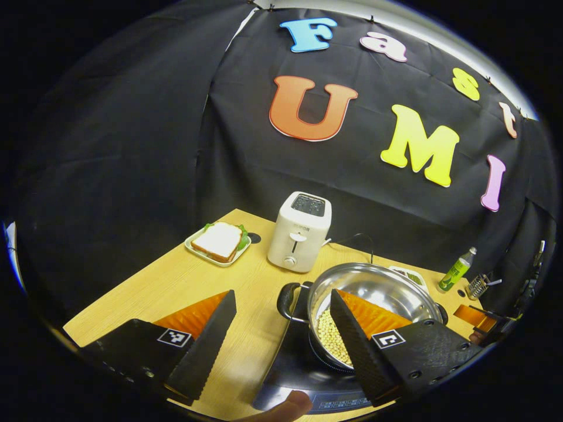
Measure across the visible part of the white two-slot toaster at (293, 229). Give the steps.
Actual size: about 11.5 cm
Opposite edges: (275, 224), (325, 240)
Apparent size = sqrt((325 - 275)^2 + (240 - 224)^2) = 52 px
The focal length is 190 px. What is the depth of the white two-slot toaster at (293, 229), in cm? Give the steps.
Depth = focal length * actual size / apparent size = 190 * 11.5 / 52 = 42.0 cm
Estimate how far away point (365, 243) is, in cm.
71.6
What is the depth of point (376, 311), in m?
0.102
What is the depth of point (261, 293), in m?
0.348
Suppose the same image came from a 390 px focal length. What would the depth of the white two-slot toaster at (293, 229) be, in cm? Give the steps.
Depth = focal length * actual size / apparent size = 390 * 11.5 / 52 = 86.2 cm
